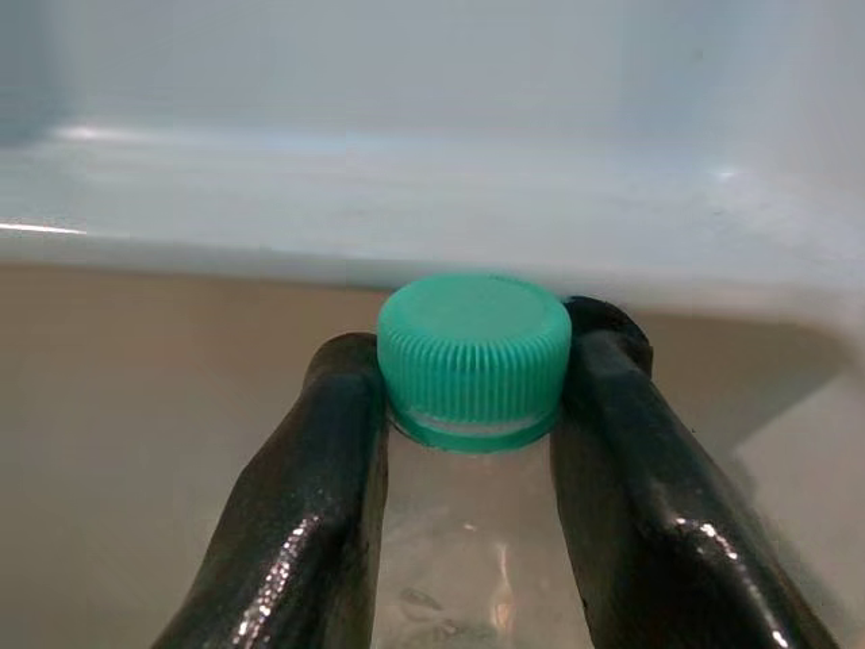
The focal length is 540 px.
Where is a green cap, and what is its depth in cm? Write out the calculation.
Position in the image: (473, 345)
Opposite edges: (380, 363), (566, 363)
Size in the image = 566 - 380 = 186 px
Physical size ≈ 2.7 cm
Distance = focal length * physical size / size in the image = 540 * 2.7 / 186 = 7.8 cm
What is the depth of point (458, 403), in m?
0.076
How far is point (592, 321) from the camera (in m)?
0.088
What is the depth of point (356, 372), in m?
0.078
